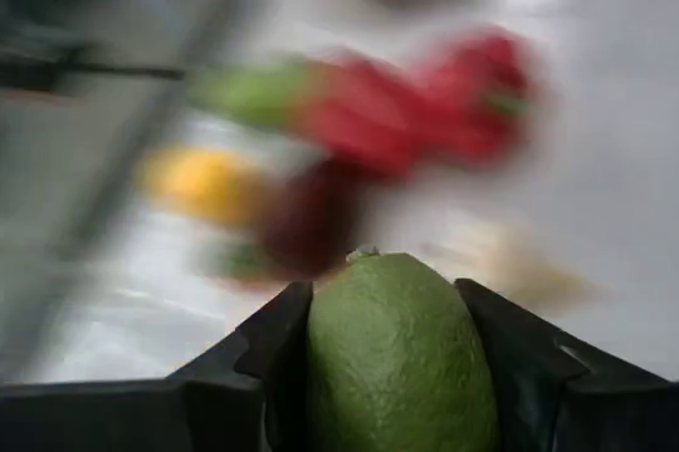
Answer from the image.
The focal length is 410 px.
Straight-line range from the fingertips to the green fruit: 36 millimetres.
